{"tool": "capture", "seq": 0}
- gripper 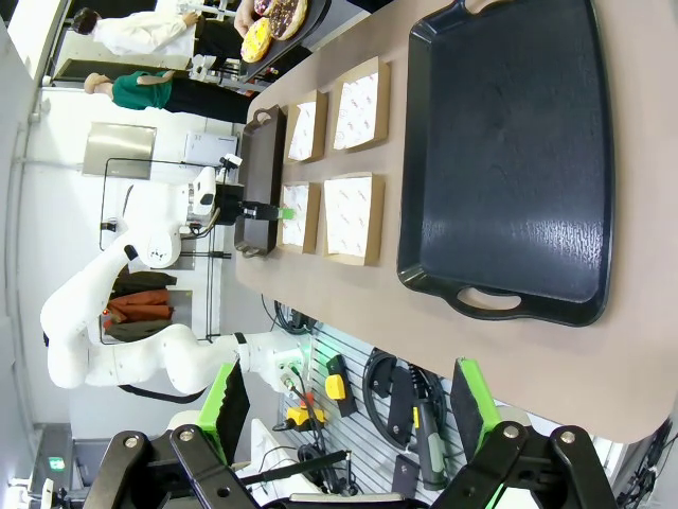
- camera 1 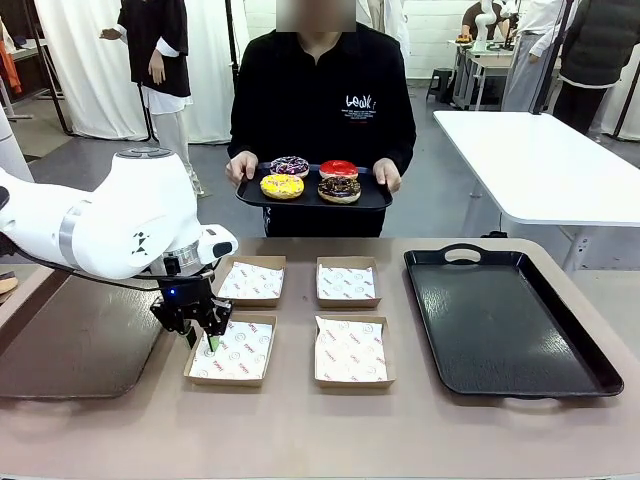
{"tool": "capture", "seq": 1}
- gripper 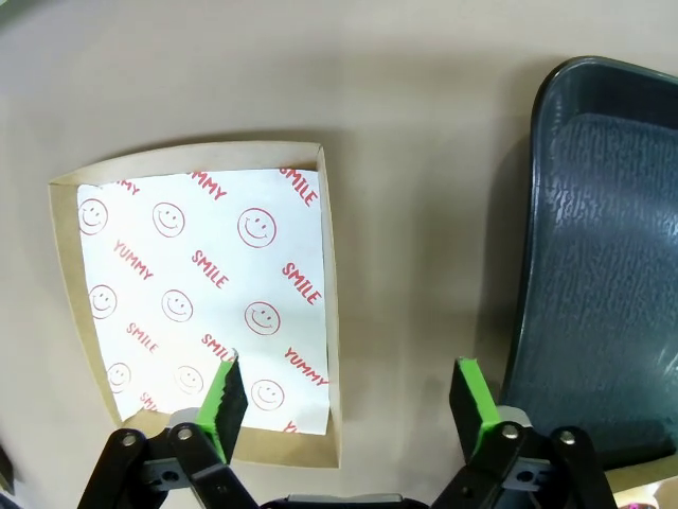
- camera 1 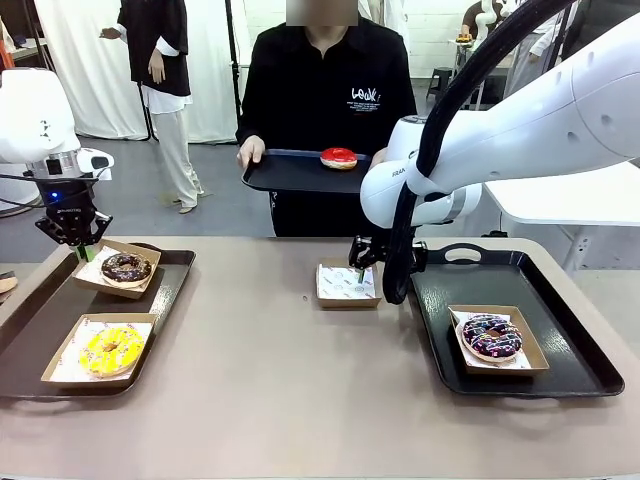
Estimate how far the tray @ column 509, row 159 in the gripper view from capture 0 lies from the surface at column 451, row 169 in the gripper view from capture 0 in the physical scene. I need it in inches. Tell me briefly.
About 3 inches, straight-line.
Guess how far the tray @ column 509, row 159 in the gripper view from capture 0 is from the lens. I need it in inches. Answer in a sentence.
The tray @ column 509, row 159 in the gripper view from capture 0 sits about 15 inches away.
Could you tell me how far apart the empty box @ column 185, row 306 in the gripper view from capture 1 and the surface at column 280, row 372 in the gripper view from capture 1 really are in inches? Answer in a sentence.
It's about 2 inches.
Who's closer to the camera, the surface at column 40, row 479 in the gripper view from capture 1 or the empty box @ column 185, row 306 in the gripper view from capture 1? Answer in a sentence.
The empty box @ column 185, row 306 in the gripper view from capture 1 is in front.
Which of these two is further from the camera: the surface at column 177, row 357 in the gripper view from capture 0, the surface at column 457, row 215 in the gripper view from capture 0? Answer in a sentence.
That's the surface at column 177, row 357 in the gripper view from capture 0.
